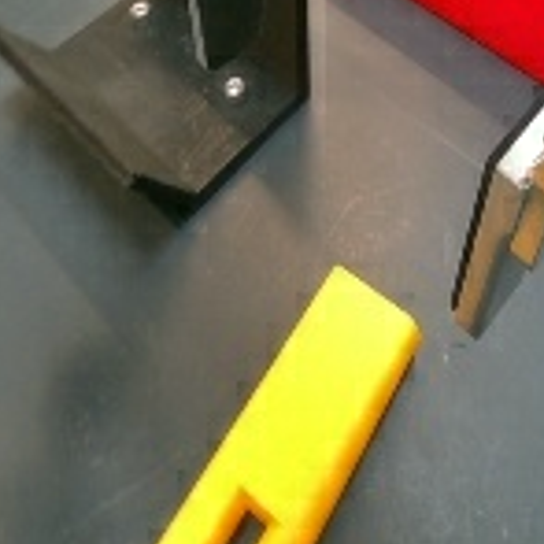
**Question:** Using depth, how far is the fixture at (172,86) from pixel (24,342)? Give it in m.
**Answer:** 0.118 meters

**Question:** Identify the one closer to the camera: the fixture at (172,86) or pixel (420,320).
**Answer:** pixel (420,320)

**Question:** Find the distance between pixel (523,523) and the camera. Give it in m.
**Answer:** 0.191 meters

